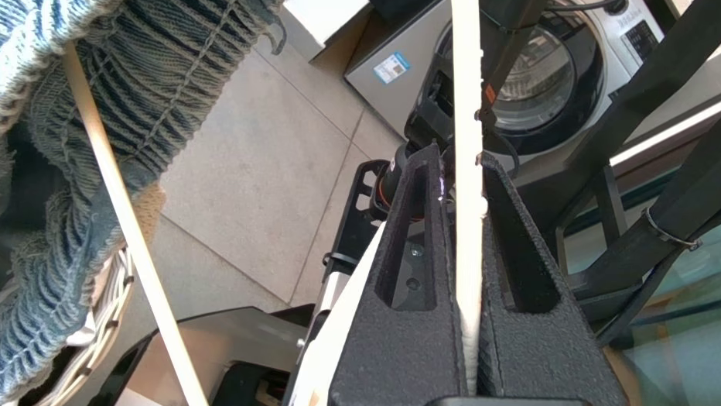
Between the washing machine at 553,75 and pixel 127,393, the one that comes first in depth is pixel 127,393.
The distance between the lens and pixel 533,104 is 1.4 m.
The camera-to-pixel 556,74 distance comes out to 1.3 m.
